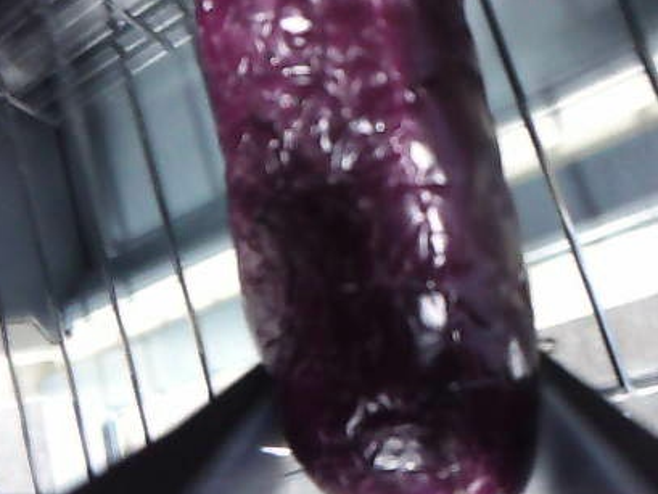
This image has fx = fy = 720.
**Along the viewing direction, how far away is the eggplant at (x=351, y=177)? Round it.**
9 centimeters

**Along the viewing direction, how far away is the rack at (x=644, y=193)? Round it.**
16 centimeters

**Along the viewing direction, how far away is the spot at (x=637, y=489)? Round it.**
8 centimeters

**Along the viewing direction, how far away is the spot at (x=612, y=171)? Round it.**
16 centimeters

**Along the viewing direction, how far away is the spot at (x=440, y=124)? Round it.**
9 centimeters

